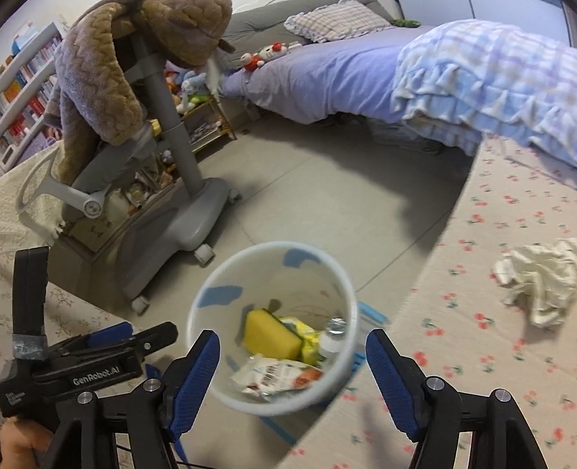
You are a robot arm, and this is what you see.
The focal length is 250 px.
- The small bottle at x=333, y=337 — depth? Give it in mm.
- 250 mm
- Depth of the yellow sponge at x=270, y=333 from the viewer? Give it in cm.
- 30.5 cm
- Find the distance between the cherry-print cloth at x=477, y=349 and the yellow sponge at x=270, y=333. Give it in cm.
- 24.2 cm
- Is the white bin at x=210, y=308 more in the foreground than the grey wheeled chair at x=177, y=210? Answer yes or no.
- Yes
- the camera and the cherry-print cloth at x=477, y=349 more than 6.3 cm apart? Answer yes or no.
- Yes
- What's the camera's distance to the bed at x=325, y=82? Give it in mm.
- 705 mm
